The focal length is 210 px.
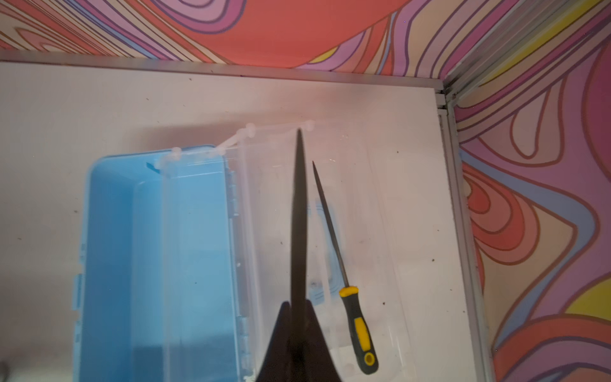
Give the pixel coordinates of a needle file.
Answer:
[359, 325]

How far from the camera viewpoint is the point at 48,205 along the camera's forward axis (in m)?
0.299

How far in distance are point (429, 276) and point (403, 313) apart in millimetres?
63

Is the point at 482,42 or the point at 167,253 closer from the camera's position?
the point at 167,253

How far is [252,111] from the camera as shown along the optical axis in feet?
1.143

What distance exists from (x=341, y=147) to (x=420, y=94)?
0.178 meters

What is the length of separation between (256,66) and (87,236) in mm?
335

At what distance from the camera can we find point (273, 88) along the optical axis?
0.359 metres

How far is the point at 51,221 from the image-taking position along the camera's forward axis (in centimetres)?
29.5

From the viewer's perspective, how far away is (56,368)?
259 mm

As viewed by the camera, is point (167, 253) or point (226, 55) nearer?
point (167, 253)

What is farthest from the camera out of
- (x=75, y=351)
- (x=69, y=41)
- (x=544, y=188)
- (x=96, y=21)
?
(x=69, y=41)

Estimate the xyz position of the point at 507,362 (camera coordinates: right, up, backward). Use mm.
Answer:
(313, -234, -310)

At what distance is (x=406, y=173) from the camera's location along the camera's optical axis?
340mm

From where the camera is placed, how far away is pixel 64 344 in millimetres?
265

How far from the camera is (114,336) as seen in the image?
24.5cm

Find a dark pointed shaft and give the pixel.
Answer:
(299, 215)

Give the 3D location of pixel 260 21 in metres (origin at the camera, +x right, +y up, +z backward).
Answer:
(-0.049, 0.236, -0.317)

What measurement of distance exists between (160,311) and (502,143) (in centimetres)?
54.3
